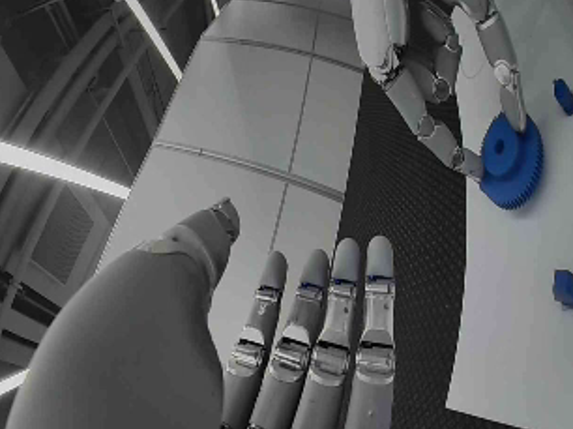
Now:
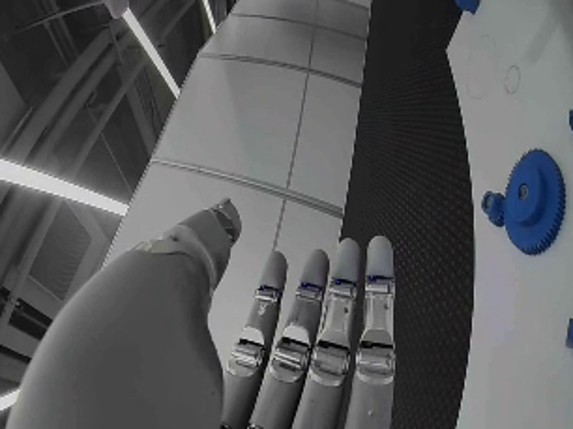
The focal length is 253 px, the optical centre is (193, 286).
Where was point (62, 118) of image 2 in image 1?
[64, 102]
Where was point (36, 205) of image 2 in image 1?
[38, 188]
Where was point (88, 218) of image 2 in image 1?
[90, 201]
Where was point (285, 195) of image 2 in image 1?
[287, 179]
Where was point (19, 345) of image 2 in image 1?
[21, 328]
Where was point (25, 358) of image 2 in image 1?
[27, 342]
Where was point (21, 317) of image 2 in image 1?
[23, 301]
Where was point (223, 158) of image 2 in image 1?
[226, 141]
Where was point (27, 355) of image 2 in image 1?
[29, 338]
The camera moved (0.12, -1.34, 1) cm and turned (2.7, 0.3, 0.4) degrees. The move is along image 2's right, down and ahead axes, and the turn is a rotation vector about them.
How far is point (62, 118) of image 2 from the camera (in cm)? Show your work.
Same point in image 1: (64, 102)
Lens distortion: too large to triangulate
Depth by eye ≈ 188.8 cm
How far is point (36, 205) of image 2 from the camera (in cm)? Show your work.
Same point in image 1: (38, 188)
Lens distortion: too large to triangulate
Depth by eye ≈ 216.2 cm
